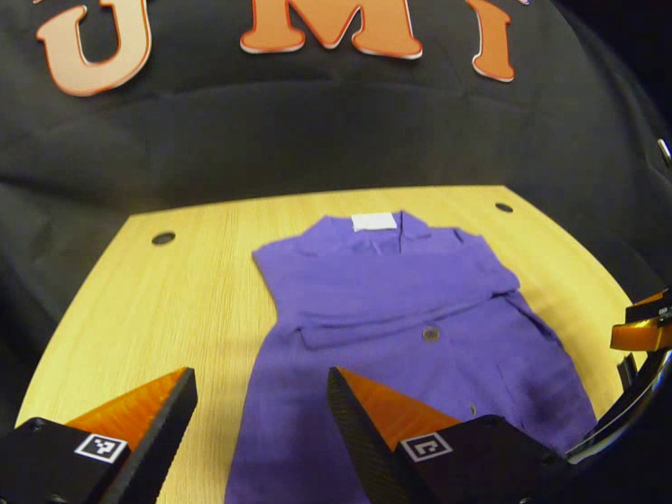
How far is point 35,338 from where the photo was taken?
1.505 ft

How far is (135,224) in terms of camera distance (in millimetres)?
599

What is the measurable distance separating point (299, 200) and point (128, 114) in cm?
47.3

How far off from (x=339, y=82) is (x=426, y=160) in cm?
32.8

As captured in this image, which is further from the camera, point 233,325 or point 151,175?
point 151,175

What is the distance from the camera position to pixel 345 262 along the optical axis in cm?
47.2

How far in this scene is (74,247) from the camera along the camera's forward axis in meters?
0.581

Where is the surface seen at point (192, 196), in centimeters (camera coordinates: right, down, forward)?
(-34.9, -16.2, 64.0)

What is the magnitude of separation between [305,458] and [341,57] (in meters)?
0.694

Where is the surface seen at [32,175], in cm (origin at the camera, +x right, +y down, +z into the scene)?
(-77.5, -24.9, 41.7)

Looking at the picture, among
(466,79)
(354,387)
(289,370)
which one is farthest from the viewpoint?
(466,79)

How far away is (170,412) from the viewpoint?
83mm

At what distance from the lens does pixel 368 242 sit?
540mm

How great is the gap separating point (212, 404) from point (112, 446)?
0.240m

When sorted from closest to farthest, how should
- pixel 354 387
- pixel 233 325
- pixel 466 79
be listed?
pixel 354 387 < pixel 233 325 < pixel 466 79

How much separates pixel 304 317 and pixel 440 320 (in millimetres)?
176

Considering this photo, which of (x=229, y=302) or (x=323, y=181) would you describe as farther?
(x=323, y=181)

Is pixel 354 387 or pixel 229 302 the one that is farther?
pixel 229 302

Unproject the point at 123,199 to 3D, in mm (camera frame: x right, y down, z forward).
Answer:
(-538, -161, 585)

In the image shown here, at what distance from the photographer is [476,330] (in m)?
0.330

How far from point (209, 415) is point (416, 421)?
242mm

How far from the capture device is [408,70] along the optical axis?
19.93 inches

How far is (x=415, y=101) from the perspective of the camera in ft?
1.864
